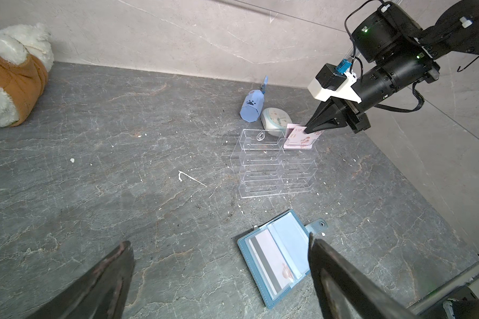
How far across, left or right, is the pink card seen at (299,138) from the jaws? 7.4 inches right
Along the approach direction, how far is the pink card seen at (299,138) past the fingertips? 13.1 inches
